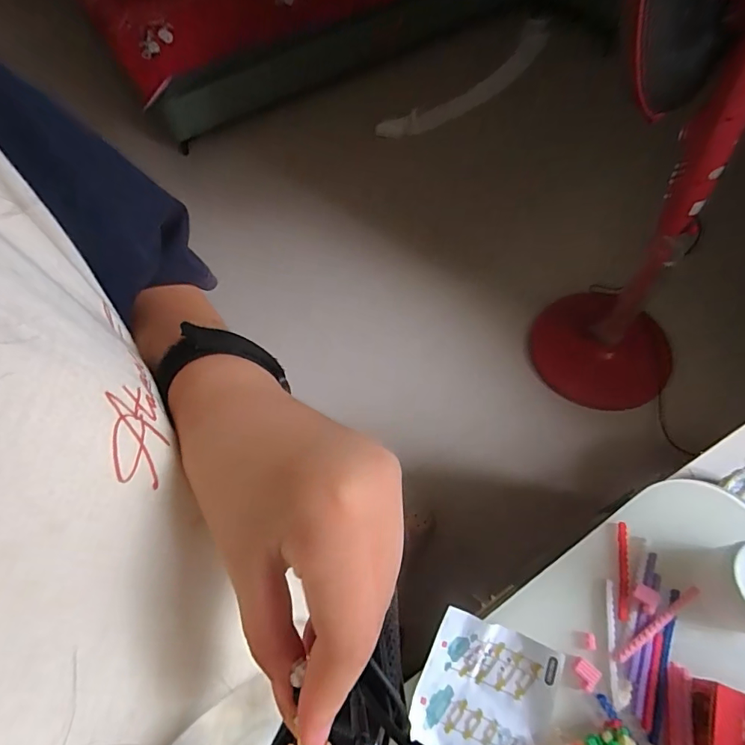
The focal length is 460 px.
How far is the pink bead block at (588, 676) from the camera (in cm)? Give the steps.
Endpoints: (572, 664), (598, 684)
True span: about 3.0 cm
Span in pixels = sqrt((598 - 572)^2 + (684 - 664)^2) = 33 px
Distance from the camera = focal length * true span / span in pixels = 460 * 3.0 / 33 = 41.8 cm
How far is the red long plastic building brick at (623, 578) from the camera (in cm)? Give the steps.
Endpoints: (623, 522), (623, 622)
True span: about 10.3 cm
Span in pixels = 622 - 522 = 100 px
Distance from the camera = focal length * true span / span in pixels = 460 * 10.3 / 100 = 47.4 cm
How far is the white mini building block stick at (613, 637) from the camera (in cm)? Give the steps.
Endpoints: (608, 579), (615, 709)
True span: about 12.6 cm
Span in pixels = sqrt((615 - 608)^2 + (709 - 579)^2) = 130 px
Distance from the camera = focal length * true span / span in pixels = 460 * 12.6 / 130 = 44.6 cm
